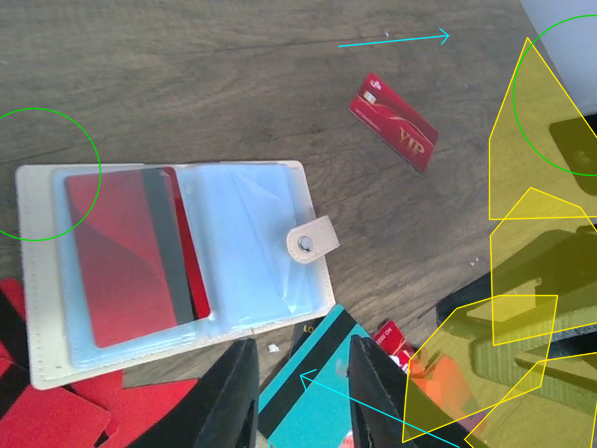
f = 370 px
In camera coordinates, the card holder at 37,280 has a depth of 16 cm.
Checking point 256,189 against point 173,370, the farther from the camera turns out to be point 256,189.
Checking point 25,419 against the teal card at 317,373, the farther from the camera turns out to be the teal card at 317,373.
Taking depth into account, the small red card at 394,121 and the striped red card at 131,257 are 24 cm apart.
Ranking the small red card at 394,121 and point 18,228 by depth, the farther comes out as the small red card at 394,121.
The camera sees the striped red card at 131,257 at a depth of 18 cm.
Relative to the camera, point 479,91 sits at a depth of 39 cm.
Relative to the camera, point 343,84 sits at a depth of 30 cm.
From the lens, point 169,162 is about 21 cm away.
